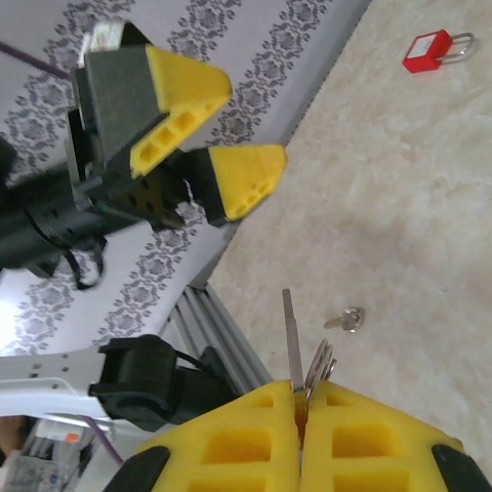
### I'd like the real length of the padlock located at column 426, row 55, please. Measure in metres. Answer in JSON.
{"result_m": 0.075}

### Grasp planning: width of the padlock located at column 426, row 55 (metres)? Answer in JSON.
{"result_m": 0.036}

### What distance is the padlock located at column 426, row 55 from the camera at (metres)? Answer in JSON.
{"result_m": 0.452}

